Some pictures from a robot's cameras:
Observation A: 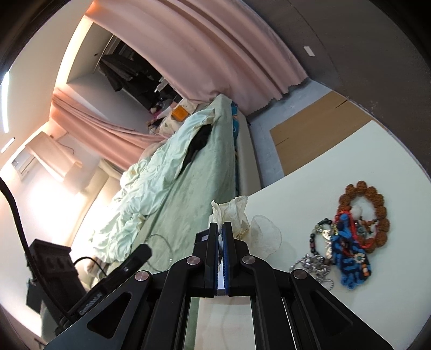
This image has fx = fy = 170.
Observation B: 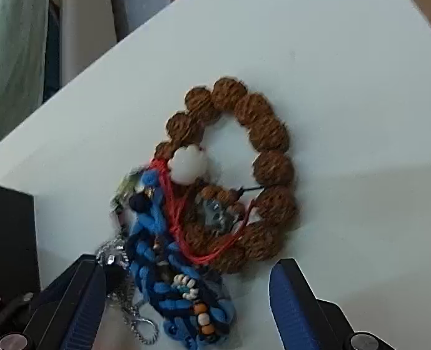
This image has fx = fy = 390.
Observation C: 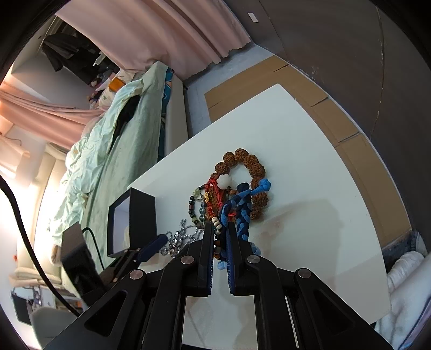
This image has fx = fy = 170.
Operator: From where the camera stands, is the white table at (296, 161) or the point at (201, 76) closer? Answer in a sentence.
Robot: Looking at the white table at (296, 161) and the point at (201, 76), what sits nearer the lens is the white table at (296, 161).
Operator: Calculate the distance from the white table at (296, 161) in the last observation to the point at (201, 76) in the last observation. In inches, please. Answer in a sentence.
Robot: The direct distance between the white table at (296, 161) in the last observation and the point at (201, 76) in the last observation works out to 64.2 in.
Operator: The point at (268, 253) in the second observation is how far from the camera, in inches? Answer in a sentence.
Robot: The distance from the camera to the point at (268, 253) in the second observation is 6.5 in.
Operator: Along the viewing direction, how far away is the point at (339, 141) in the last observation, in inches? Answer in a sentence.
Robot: The picture puts the point at (339, 141) in the last observation at a depth of 20.8 in.
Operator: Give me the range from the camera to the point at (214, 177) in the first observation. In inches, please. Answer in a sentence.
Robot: By my estimate, the point at (214, 177) in the first observation is 22.1 in from the camera.
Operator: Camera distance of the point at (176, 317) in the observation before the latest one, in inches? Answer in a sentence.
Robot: Measured from the camera, the point at (176, 317) in the observation before the latest one is 7.0 in away.
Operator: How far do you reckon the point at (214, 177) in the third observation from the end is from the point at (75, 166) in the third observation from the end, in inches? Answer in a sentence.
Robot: The vector from the point at (214, 177) in the third observation from the end to the point at (75, 166) in the third observation from the end has a length of 92.1 in.
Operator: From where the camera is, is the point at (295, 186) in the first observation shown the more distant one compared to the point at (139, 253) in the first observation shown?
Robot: Yes
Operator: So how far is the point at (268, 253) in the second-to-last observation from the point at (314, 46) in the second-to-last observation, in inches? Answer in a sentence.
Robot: The segment joining the point at (268, 253) in the second-to-last observation and the point at (314, 46) in the second-to-last observation has a length of 4.3 in.
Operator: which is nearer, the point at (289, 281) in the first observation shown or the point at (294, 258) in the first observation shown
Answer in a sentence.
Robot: In the comparison between the point at (289, 281) in the first observation shown and the point at (294, 258) in the first observation shown, the closer to the camera is the point at (289, 281) in the first observation shown.
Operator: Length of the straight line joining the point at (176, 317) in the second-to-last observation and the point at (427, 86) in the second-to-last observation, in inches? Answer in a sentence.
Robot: In the real scene, the point at (176, 317) in the second-to-last observation and the point at (427, 86) in the second-to-last observation are separated by 6.3 in, point to point.
